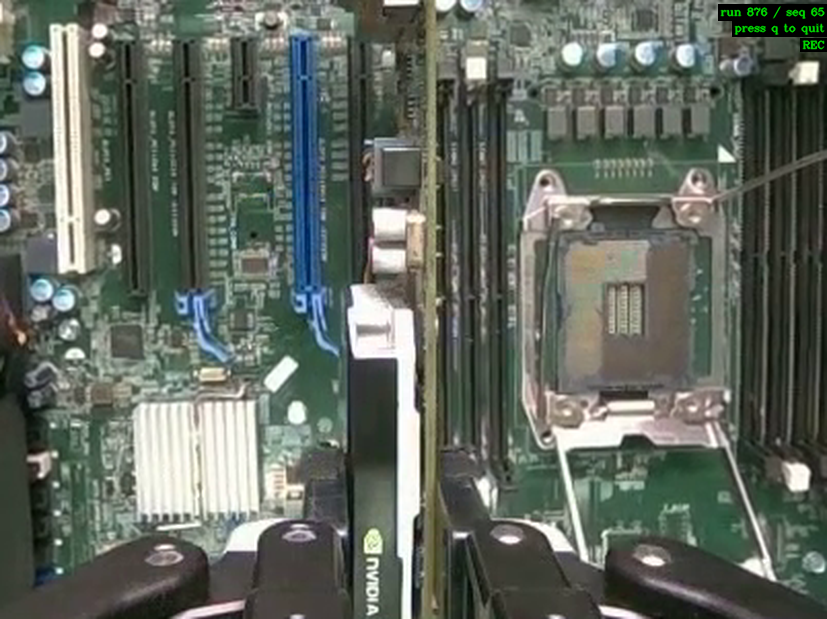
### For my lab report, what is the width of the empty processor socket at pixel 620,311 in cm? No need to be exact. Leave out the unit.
8

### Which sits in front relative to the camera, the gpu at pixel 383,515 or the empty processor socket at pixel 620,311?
gpu

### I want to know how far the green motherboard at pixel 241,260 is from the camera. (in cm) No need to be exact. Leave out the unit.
30

